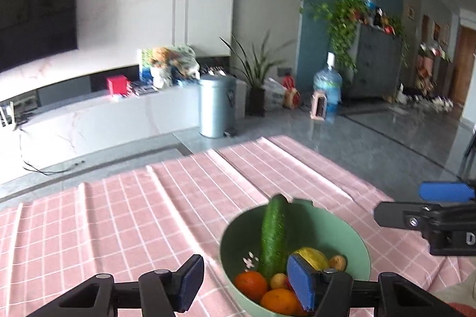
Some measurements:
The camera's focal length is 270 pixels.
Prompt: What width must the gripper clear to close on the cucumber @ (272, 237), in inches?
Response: About 1.3 in.

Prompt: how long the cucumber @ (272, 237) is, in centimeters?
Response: About 11.7 cm.

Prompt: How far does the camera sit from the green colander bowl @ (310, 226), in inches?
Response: About 15.9 in.

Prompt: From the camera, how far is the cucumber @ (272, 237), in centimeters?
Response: About 35.0 cm.

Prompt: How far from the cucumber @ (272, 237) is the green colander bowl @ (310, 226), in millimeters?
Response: About 85 mm.

